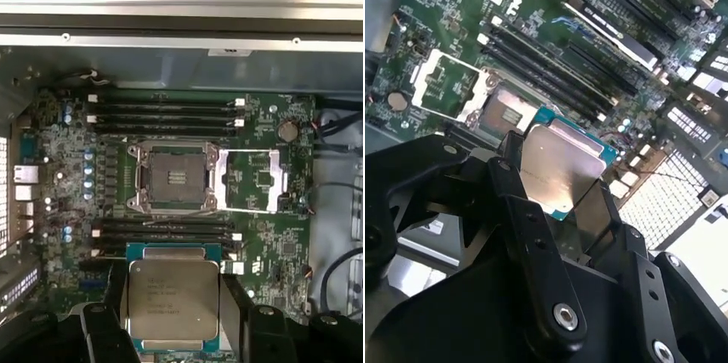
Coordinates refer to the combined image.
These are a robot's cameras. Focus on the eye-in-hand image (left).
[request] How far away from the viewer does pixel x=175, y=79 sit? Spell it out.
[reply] Thirty-two centimetres
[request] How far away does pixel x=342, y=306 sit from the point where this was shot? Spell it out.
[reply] Forty centimetres
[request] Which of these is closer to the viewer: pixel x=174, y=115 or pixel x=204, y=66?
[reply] Pixel x=204, y=66
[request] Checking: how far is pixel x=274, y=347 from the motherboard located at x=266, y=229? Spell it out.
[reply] Twenty-nine centimetres
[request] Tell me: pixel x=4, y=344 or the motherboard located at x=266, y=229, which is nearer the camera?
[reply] Pixel x=4, y=344
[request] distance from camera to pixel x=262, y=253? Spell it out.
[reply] Thirty-seven centimetres
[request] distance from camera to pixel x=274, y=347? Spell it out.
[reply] Nine centimetres
